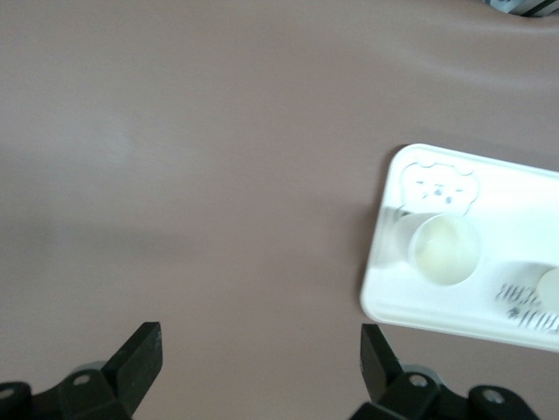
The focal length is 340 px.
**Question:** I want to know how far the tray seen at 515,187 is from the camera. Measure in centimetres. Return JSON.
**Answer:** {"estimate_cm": 41.6}

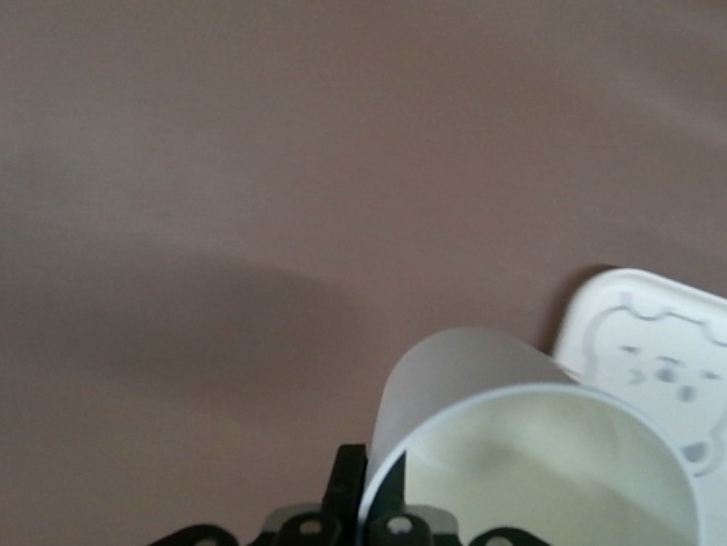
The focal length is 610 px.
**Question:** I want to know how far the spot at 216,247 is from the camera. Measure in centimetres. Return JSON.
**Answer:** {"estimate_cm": 33.2}

